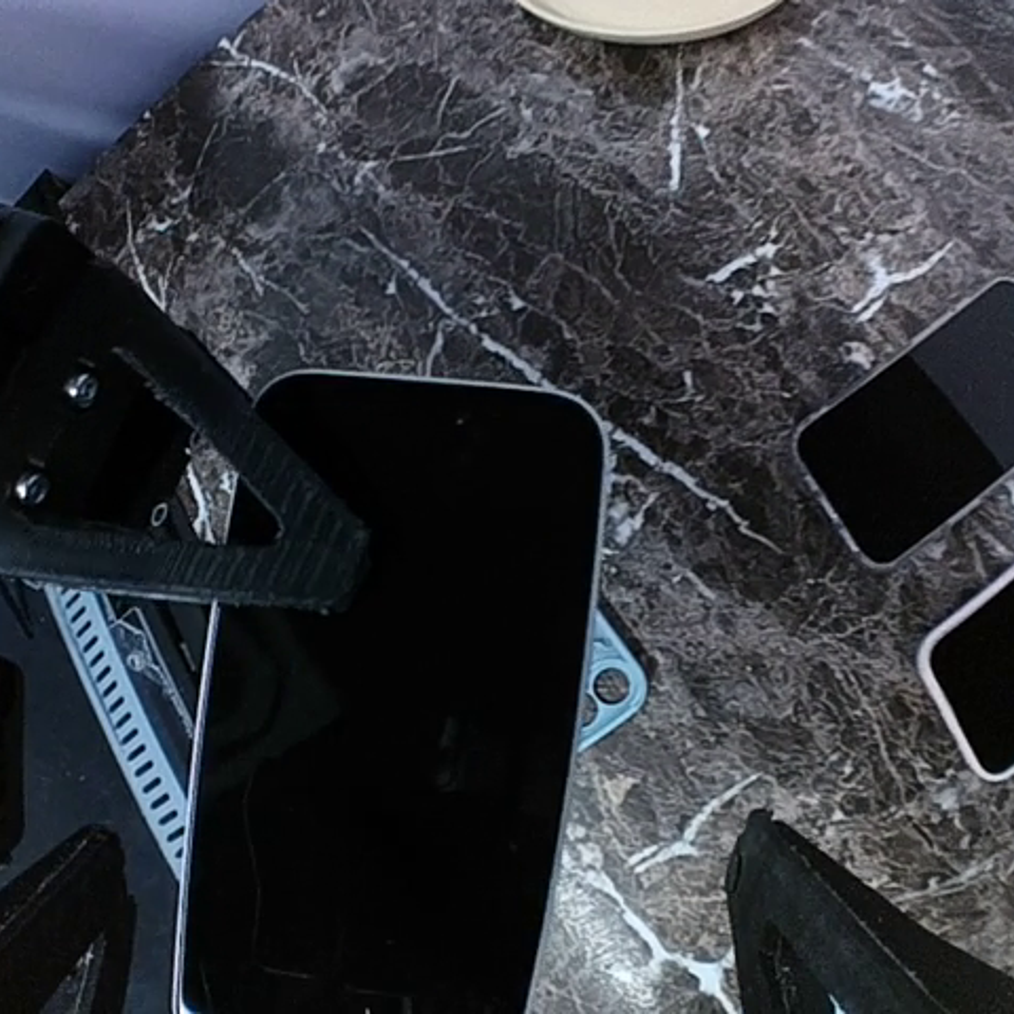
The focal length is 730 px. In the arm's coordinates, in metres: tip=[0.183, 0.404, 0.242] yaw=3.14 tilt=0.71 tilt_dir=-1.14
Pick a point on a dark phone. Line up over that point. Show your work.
Dark phone: at (381, 770)
Where the gripper would land: (493, 826)
Gap right in the image ≈ -0.020 m
Gap up in the image ≈ 0.011 m
Image right, in the arm's axes = (cos(yaw), sin(yaw)) = (cos(3.14), sin(3.14)) = (-1.000, 0.002)
Image up, in the arm's axes = (-sin(yaw), cos(yaw)) = (-0.002, -1.000)
Move = gap right · image right + gap up · image up = -0.020 · (-1.000, 0.002) + 0.011 · (-0.002, -1.000) = (0.020, -0.011) m
New position = tip + move = (0.183, 0.404) + (0.020, -0.011) = (0.203, 0.393) m
Length of the move = √(0.020² + (-0.011)²) = 0.023 m
Lined up already (within 0.02 m)? 0.023 ≥ 0.02, so no
